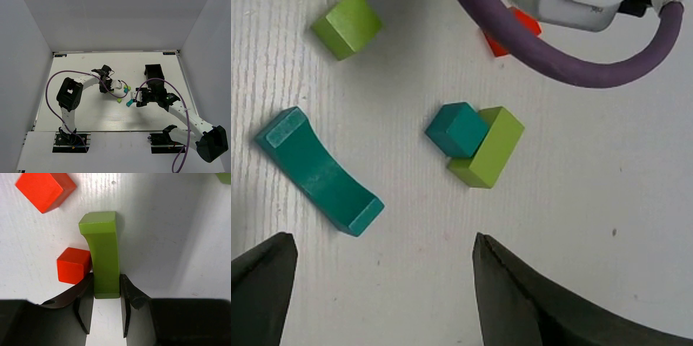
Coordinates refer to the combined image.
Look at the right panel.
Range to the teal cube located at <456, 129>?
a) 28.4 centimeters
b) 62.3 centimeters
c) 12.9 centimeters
a

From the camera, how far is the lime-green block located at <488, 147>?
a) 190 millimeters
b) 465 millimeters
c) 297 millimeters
c

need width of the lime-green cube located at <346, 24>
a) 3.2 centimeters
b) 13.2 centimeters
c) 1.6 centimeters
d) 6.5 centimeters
a

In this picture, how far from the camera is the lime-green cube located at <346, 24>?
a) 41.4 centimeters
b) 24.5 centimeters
b

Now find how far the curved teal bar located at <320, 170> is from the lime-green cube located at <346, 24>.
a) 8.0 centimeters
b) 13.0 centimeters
a

